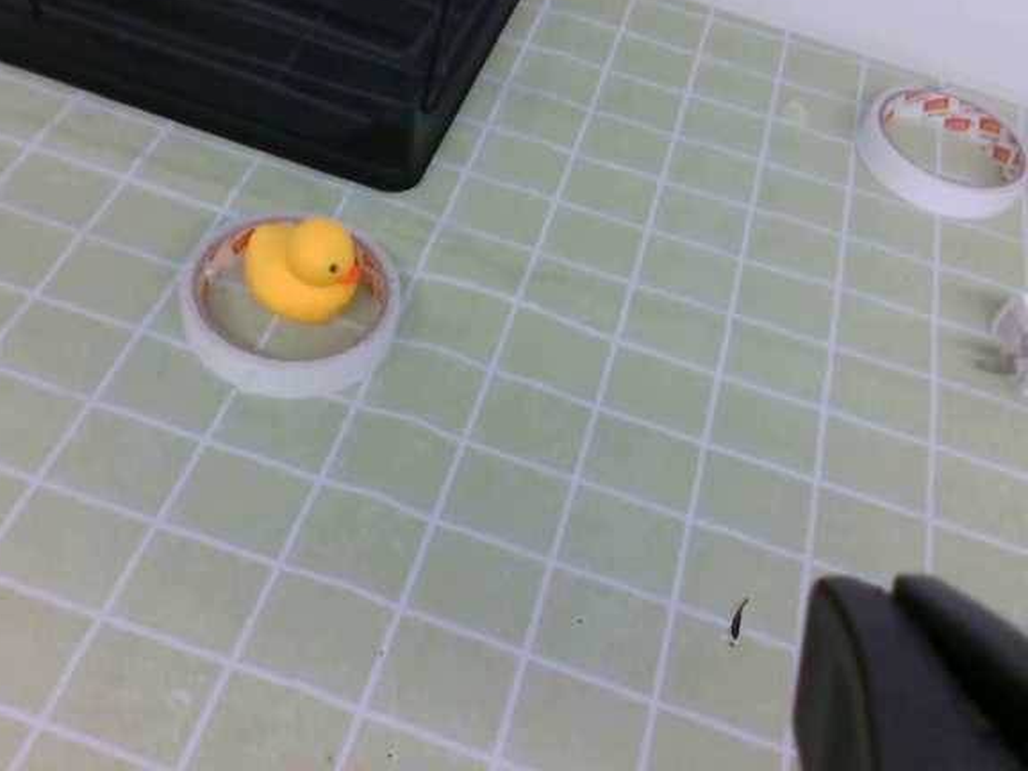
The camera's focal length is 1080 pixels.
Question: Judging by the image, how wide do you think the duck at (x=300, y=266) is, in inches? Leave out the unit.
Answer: 1.9

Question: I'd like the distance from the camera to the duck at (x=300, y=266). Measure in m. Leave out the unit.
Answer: 0.445

